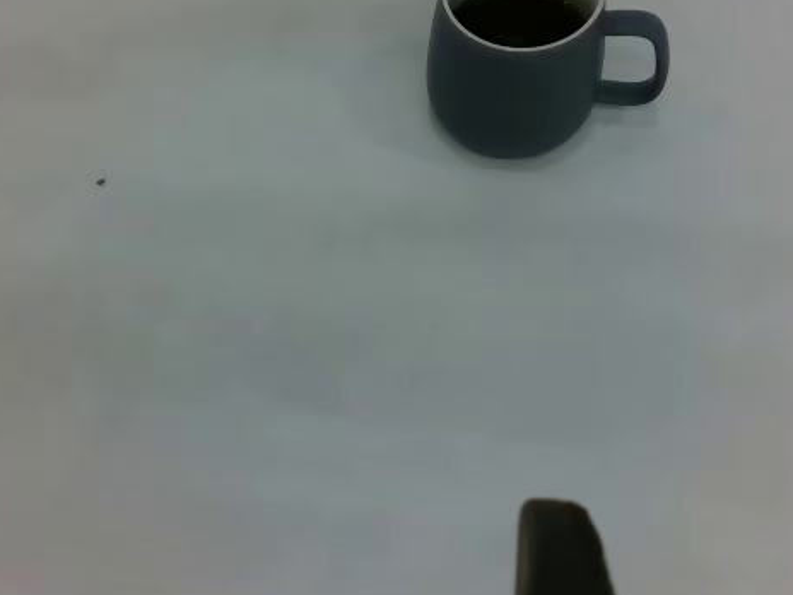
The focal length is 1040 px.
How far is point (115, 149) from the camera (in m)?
0.596
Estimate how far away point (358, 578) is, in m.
0.469
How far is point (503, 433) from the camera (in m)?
0.503
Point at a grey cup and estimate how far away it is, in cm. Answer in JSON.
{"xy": [518, 64], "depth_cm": 50.6}
